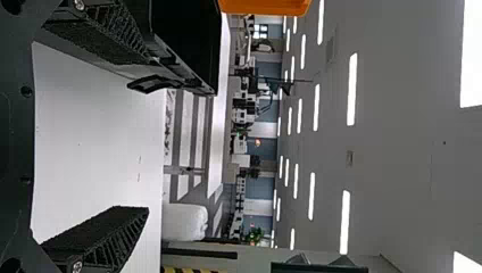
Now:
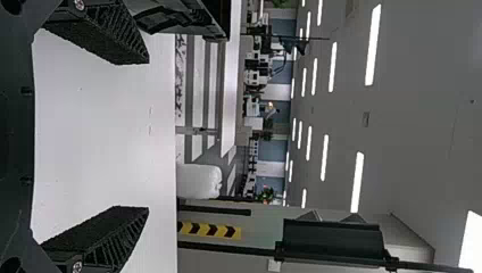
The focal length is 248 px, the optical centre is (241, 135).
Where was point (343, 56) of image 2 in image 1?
[326, 97]
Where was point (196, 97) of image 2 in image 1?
[183, 135]
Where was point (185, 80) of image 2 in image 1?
[174, 118]
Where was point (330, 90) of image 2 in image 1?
[315, 129]
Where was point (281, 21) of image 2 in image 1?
[267, 63]
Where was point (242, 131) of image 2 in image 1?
[229, 168]
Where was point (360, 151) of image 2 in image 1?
[347, 190]
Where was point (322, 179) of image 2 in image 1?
[310, 218]
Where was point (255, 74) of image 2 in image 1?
[242, 112]
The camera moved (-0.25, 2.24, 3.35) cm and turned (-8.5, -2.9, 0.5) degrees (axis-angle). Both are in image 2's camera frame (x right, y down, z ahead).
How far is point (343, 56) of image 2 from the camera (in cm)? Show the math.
In image 1: (326, 97)
Lens distortion: small
With the camera's turn undone = (326, 97) rotated by (8.5, 2.9, -0.5) degrees = (343, 56)
Shift in x = 343 − 343 = 0 px, too small to triangulate
Estimated depth ≈ 564.0 cm
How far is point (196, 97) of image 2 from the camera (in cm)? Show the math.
In image 1: (183, 135)
Lens distortion: small
With the camera's turn undone = (183, 135) rotated by (8.5, 2.9, -0.5) degrees = (195, 99)
Shift in y = 99 − 97 = 2 px, too small to triangulate
Estimated depth ≈ 346.4 cm
